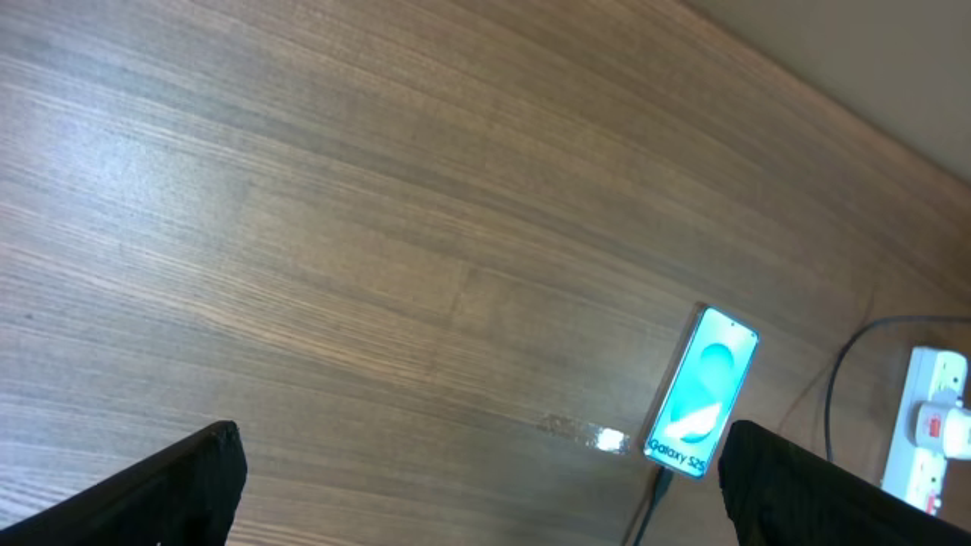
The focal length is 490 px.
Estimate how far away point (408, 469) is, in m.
0.371
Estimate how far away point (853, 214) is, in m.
0.500
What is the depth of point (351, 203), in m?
0.353
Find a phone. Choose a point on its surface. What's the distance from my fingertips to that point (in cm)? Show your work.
Where the fingertips would meet: pixel (481, 448), depth ~ 9.5 cm
Phone: pixel (722, 342), depth ~ 44.5 cm
Ahead = object depth - fingertip depth = 44.5 - 9.5 = 35.0 cm
Right of the fingertips ~ 21.6 cm
Down from the fingertips ~ 2.8 cm
Distance = sqrt(ahead**2 + right**2 + down**2) = sqrt(35.0**2 + 21.6**2 + 2.8**2) = 41.2 cm
